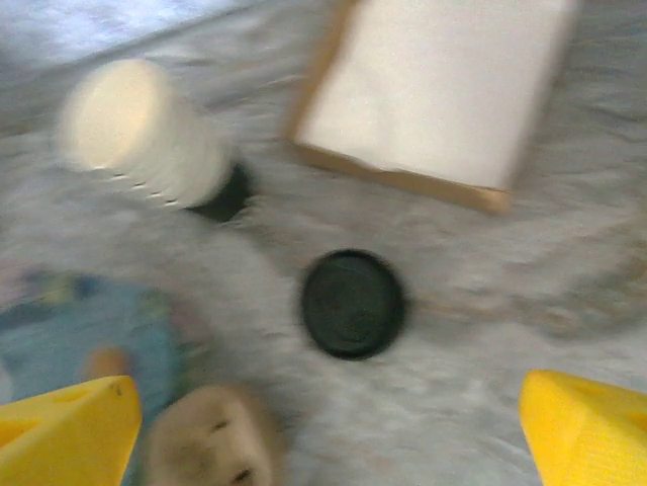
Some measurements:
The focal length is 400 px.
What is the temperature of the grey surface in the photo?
The photo cannot show that.
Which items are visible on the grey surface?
There is a round black disc, a pale cylindrical object with a dark end, a shallow cardboard box with a white interior, a blue patterned item and a beige object with dark slots.
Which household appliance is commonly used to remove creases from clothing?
An iron.
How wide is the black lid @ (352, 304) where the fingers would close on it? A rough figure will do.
About 81 mm.
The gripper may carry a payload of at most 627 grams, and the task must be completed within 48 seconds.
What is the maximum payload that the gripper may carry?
627 grams.
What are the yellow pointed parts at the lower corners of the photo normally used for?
Gripping and holding objects.
